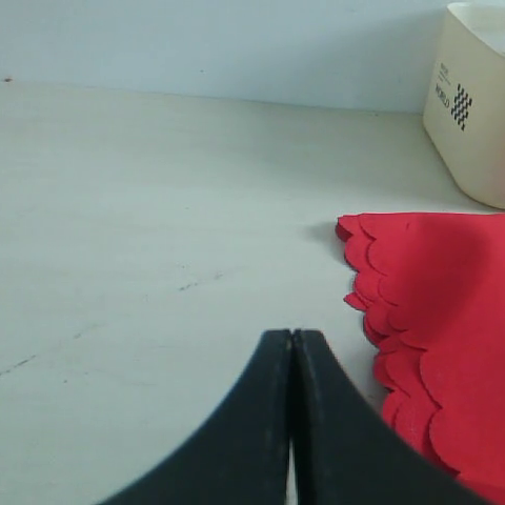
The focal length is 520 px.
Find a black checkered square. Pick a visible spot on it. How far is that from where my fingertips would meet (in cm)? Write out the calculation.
Where the fingertips would meet: at (297, 367), depth ≈ 12.0 cm
Black checkered square: at (462, 105), depth ≈ 51.8 cm
Forward = object depth − fingertip depth = 51.8 − 12.0 = 39.8 cm
Right of the fingertips ≈ 16.9 cm
Down from the fingertips ≈ -15.5 cm
Straight-line distance = √(forward² + right² + down²) = √(39.8² + 16.9² + (-15.5)²) = 45.9 cm
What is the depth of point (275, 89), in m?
0.655
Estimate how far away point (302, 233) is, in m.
0.445
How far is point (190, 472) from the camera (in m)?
0.064
